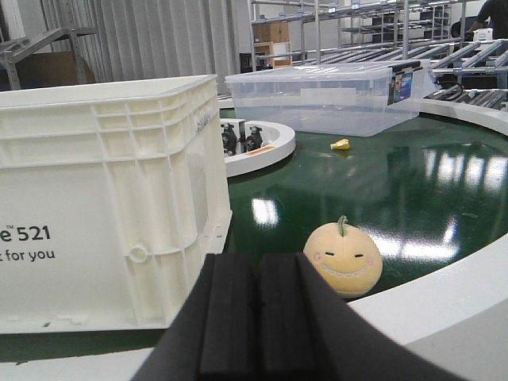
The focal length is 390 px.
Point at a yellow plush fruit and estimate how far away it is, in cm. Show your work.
Pixel: (343, 253)
Edge pixels: (319, 227), (372, 286)
Span in pixels = √((372 - 319)² + (286 - 227)²) = 79 px
Actual span ≈ 8.0 cm
Depth = focal length × actual span / span in pixels = 390 × 8.0 / 79 = 39.5 cm
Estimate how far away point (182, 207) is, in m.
0.352
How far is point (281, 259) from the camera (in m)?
0.109
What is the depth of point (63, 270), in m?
0.361
